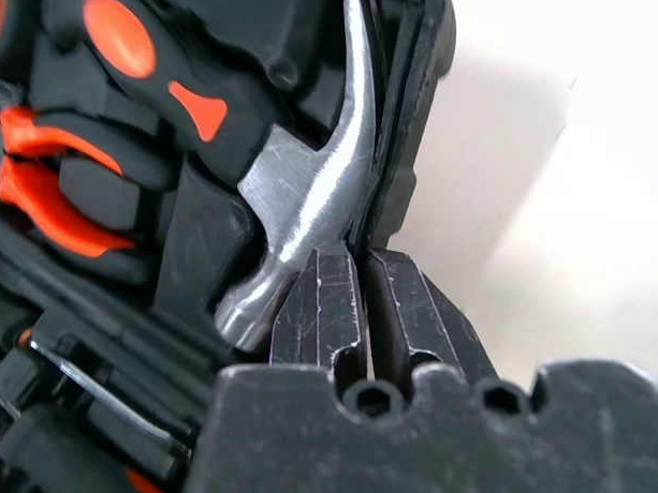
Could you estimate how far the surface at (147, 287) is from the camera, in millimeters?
116 millimeters
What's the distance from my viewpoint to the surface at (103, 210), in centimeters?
11.7 centimeters
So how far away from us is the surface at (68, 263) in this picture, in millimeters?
121 millimeters
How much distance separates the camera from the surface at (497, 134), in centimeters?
16.1 centimeters
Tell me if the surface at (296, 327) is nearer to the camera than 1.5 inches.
No
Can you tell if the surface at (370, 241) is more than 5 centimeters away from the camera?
Yes
